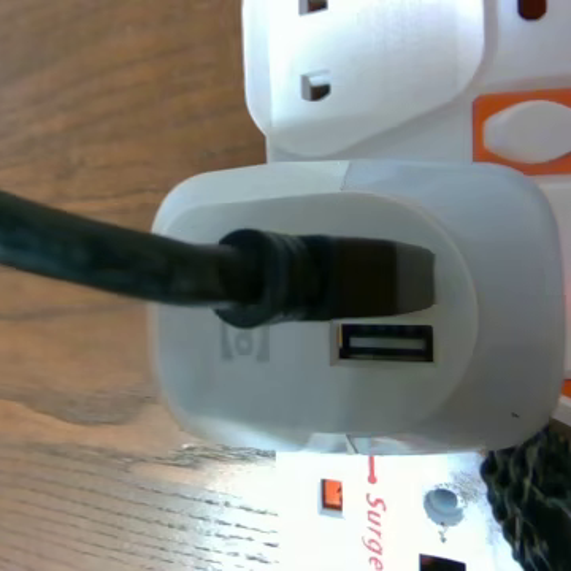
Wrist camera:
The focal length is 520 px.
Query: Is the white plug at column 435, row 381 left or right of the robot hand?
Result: From what I can see, right.
